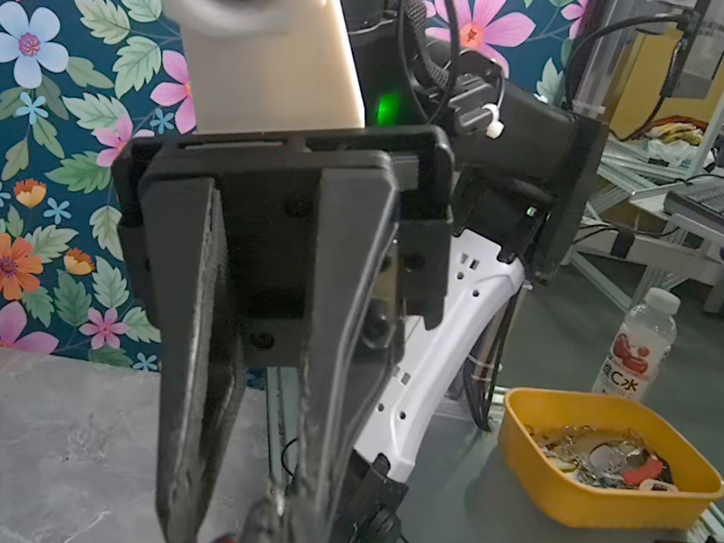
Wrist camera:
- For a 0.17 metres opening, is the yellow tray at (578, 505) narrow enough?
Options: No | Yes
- No
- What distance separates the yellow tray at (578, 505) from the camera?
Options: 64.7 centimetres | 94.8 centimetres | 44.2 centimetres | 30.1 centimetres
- 64.7 centimetres
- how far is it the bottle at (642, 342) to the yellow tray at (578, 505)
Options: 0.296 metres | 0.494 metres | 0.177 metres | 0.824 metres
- 0.296 metres
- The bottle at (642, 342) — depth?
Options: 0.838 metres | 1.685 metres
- 0.838 metres
